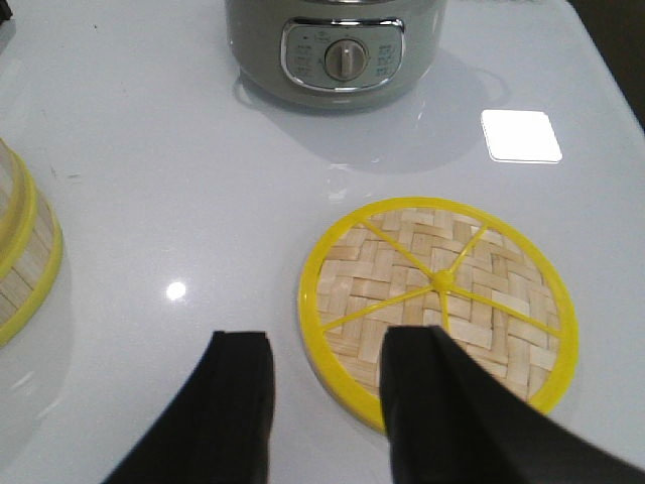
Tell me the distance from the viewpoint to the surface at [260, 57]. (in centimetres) Around 51 cm.
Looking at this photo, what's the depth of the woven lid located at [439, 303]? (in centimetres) 38 cm.
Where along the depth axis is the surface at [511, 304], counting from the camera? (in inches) I'd say 15 in.
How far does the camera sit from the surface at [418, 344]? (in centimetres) The surface at [418, 344] sits about 11 cm away.
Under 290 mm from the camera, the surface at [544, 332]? No.
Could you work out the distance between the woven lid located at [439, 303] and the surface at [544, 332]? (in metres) Best guess: 0.08 m.
